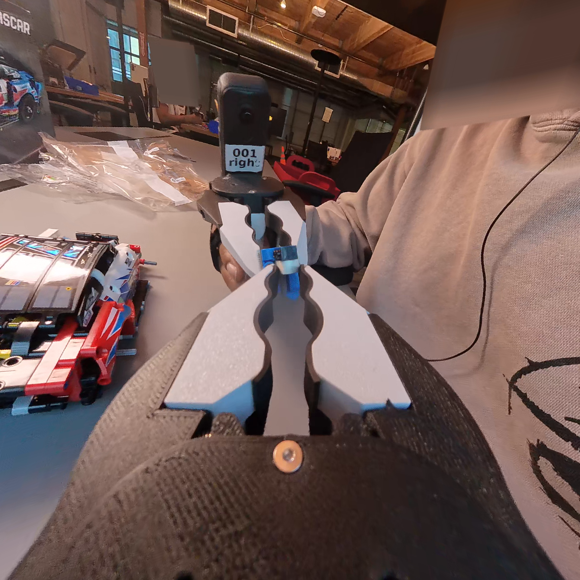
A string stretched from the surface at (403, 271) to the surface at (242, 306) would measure 256 mm.
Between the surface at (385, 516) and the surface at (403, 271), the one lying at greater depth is the surface at (403, 271).
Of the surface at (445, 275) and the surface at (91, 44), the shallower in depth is the surface at (445, 275).
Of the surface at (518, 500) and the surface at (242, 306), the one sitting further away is the surface at (518, 500).
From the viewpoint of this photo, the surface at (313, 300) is 103 mm away.
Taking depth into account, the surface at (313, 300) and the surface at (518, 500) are 216 mm apart.
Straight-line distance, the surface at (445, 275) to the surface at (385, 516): 260 mm.
